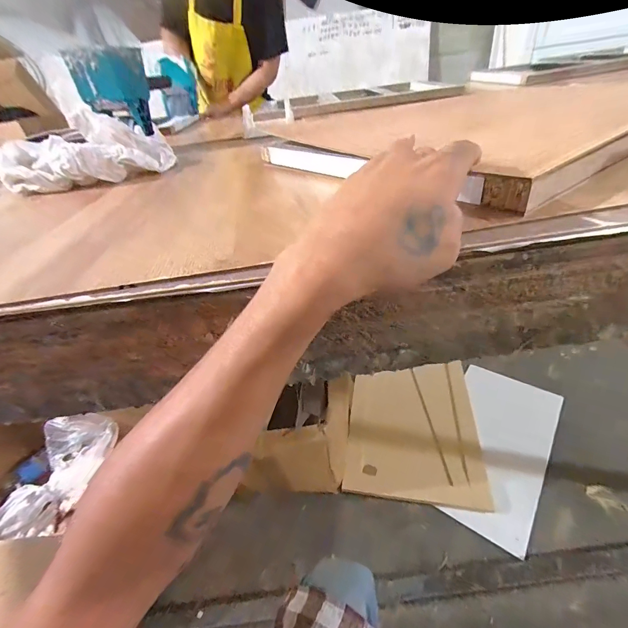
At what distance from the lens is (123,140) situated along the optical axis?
52.6 centimetres

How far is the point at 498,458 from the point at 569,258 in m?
0.921

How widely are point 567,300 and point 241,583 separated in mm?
892

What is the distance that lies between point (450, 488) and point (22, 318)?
97.8 centimetres

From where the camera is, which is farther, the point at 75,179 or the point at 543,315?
the point at 75,179

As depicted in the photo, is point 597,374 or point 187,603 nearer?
point 187,603

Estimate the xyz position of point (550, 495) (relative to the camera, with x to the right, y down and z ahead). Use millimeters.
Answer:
(621, 475, 871)

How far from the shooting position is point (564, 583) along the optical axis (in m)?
0.699

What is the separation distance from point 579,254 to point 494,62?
2.395 metres

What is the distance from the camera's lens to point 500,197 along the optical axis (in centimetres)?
23.5

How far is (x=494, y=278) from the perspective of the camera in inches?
8.71

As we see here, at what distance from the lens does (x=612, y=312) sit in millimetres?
255

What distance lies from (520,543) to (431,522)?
0.196m

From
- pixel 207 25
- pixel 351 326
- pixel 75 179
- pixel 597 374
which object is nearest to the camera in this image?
pixel 351 326

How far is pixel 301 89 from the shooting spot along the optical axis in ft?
6.258

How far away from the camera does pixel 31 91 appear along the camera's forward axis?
4.905 ft

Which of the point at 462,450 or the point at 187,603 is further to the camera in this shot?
the point at 462,450

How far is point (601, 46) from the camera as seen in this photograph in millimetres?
1245

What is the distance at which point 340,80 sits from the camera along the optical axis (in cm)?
193.8

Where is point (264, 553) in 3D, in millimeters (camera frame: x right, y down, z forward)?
(-121, 579, 804)

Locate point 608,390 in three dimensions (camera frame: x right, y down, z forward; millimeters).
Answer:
(1011, 263, 1140)

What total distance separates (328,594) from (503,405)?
121.4 cm

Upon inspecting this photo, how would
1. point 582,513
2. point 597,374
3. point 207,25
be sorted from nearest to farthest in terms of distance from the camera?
point 582,513, point 207,25, point 597,374
